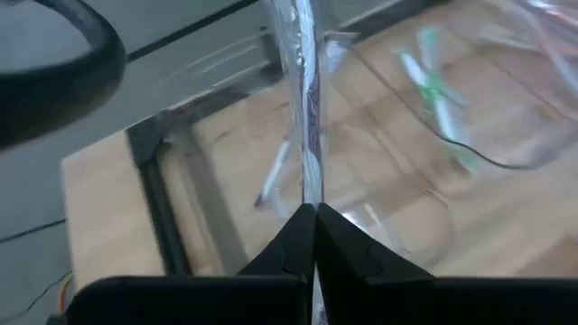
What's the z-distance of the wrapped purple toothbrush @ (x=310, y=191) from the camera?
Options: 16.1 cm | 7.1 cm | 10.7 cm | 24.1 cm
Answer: 10.7 cm
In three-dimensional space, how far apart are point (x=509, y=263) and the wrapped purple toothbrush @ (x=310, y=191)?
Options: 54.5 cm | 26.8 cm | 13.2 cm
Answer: 26.8 cm
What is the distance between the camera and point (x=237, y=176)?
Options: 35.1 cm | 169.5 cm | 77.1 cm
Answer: 35.1 cm
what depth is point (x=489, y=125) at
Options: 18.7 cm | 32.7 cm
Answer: 32.7 cm
